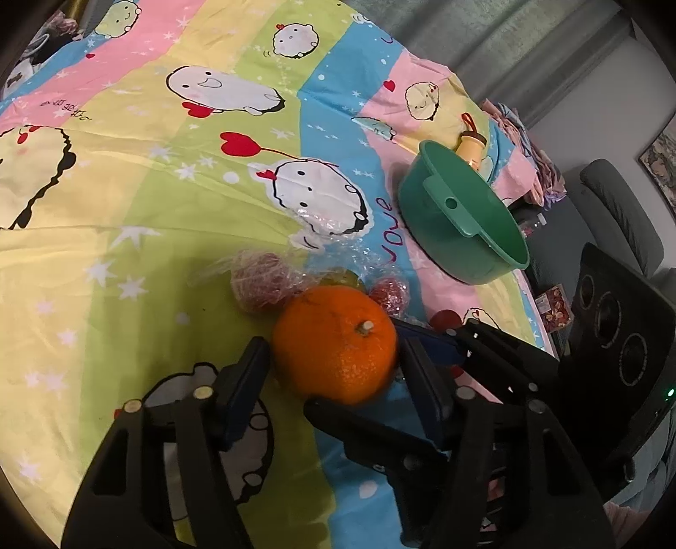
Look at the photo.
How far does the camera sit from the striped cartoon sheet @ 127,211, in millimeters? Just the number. 114
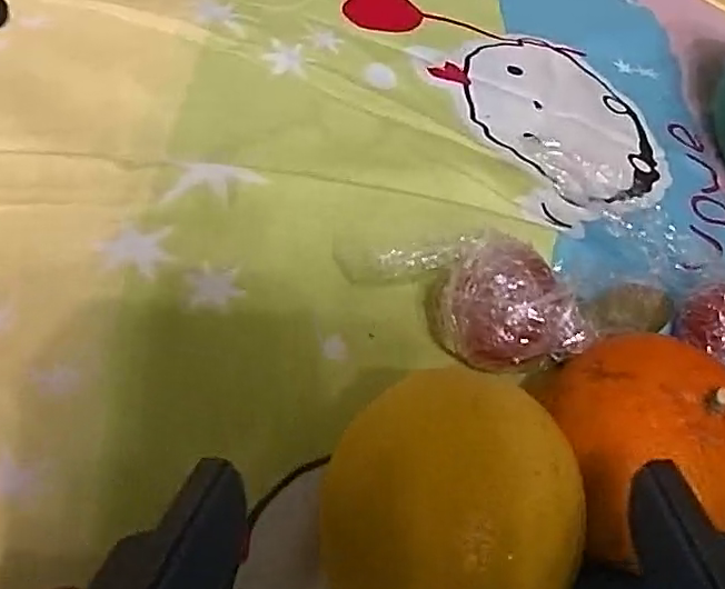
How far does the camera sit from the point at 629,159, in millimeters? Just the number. 274
